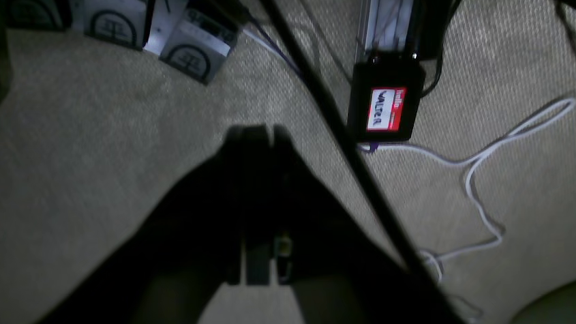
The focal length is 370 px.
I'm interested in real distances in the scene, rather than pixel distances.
[INFO] the spot at 40,304 to the spot at 406,37 dist: 114 centimetres.
[INFO] more distant of the spot at 40,304 / the spot at 470,9: The spot at 40,304.
[INFO] camera-to-spot at 7,224 distance: 80 centimetres.
[INFO] depth order the spot at 459,155 vs the spot at 406,37 - farther: The spot at 459,155.
[INFO] the spot at 84,50 depth from viewpoint: 57 centimetres.
[INFO] the spot at 459,155 to the spot at 84,50 dist: 72 centimetres.
[INFO] viewer distance to the spot at 242,59: 60 centimetres.
